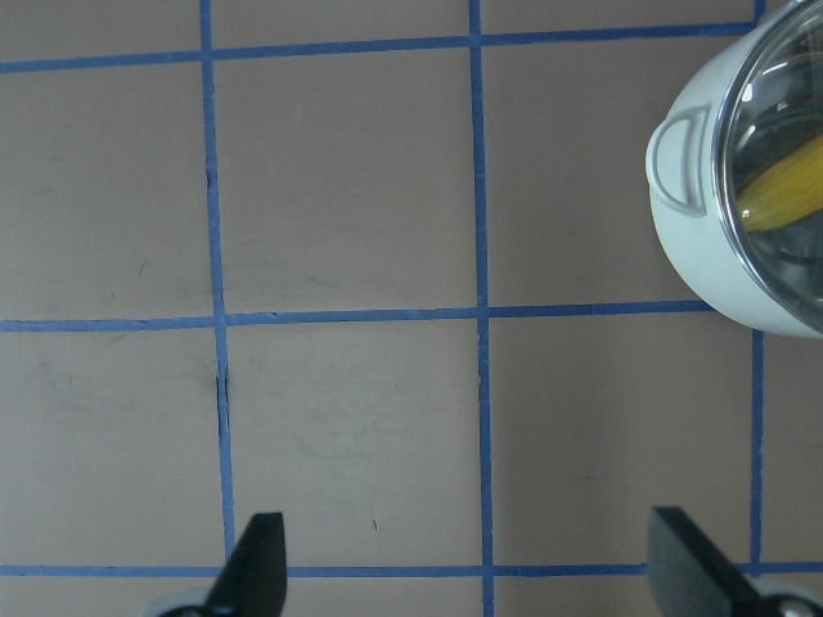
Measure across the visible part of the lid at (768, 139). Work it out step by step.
Real size ≈ 17.2 cm
Edge pixels: (768, 26), (768, 293)
Size in the image = 293 - 26 = 267 px
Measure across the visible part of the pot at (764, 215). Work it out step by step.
Real size ≈ 19.9 cm
Edge pixels: (734, 45), (734, 319)
Size in the image = 319 - 45 = 274 px
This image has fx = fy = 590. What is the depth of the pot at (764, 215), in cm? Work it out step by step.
Distance from the camera = focal length * real size / size in the image = 590 * 19.9 / 274 = 42.9 cm
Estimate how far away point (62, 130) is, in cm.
53.9
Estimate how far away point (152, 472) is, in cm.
55.3
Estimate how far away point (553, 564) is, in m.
0.54
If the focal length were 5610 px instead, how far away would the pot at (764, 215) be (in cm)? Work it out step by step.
Distance from the camera = focal length * real size / size in the image = 5610 * 19.9 / 274 = 407.4 cm
